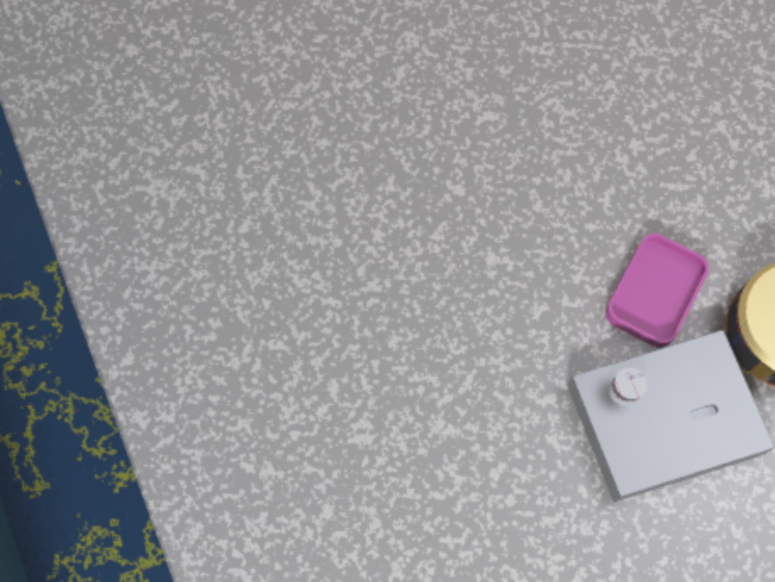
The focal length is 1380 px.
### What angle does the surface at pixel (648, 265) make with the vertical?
90 degrees

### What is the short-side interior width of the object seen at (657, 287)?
5 cm

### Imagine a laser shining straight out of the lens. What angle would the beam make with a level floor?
69 degrees

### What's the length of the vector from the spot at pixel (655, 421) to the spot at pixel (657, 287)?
10 cm

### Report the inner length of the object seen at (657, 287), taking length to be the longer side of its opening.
7 cm

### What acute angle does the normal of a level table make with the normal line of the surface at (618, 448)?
0 degrees

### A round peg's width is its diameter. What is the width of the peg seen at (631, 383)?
2 cm

